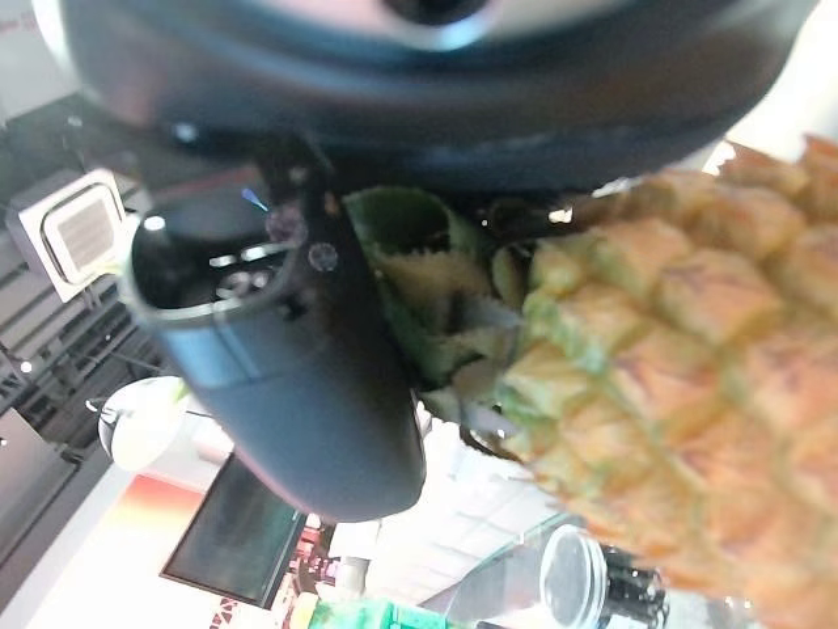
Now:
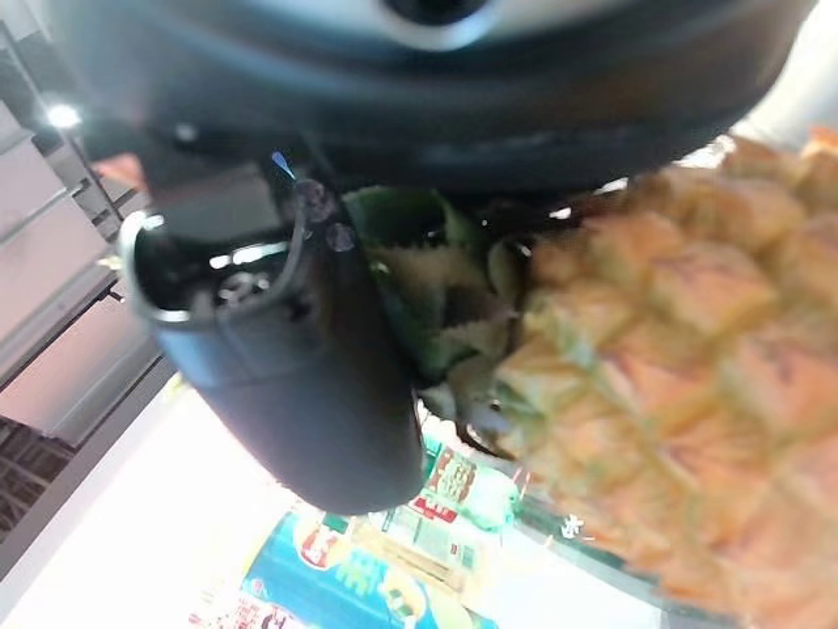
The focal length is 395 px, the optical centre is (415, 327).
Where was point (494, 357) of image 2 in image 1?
moved
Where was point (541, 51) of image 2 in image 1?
on the gripper
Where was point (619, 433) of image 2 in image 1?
moved
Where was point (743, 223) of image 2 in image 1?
moved
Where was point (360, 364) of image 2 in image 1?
on the gripper
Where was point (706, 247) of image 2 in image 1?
moved
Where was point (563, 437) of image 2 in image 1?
moved
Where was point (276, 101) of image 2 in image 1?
on the gripper
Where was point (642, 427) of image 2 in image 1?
moved
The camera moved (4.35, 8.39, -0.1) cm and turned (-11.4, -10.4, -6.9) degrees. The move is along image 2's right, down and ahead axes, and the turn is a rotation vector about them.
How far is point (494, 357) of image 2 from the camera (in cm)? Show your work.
In image 1: it moved, so can't triangulate
Depth by eye ≈ 7.6 cm
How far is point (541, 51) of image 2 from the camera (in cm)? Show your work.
In image 1: it moves with the camera, so can't triangulate
Depth by eye ≈ 4.4 cm
